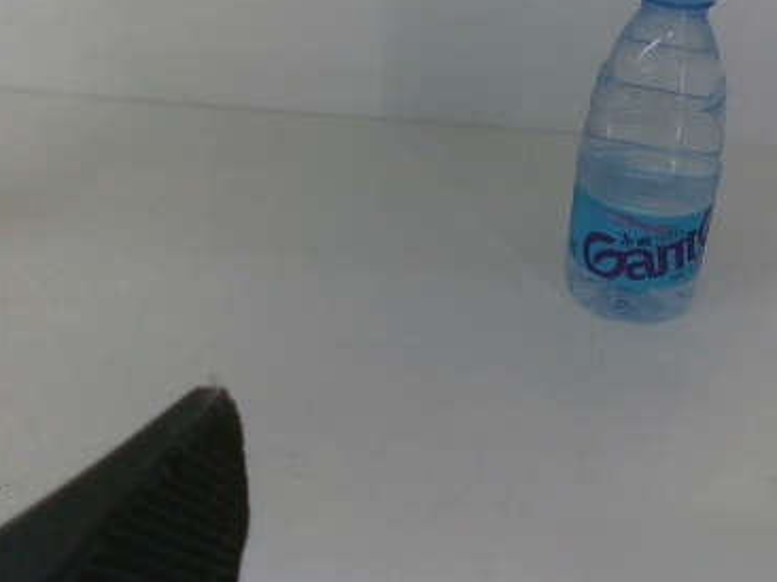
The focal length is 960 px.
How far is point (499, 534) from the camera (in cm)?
32.5
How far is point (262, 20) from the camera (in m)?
0.601
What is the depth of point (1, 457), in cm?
33.9
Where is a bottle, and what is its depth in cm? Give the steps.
Pixel: (650, 147)
Opposite edges: (587, 124), (721, 149)
Span in pixels = √((721 - 587)² + (149 - 124)²) = 136 px
True span ≈ 5.9 cm
Distance = focal length · true span / span in pixels = 960 · 5.9 / 136 = 41.6 cm
